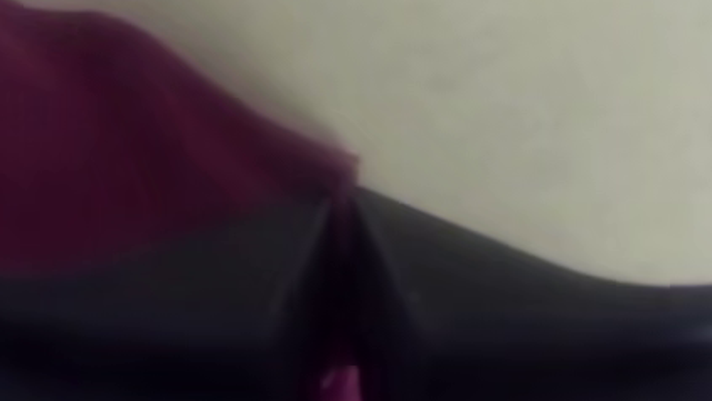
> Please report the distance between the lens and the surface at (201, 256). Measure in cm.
6.4cm
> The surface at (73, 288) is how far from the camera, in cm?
5.1cm
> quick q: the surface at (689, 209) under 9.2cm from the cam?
no
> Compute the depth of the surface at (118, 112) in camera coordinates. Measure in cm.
13.3cm
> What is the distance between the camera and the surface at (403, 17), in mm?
136mm
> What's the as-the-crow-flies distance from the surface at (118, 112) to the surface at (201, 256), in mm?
85mm
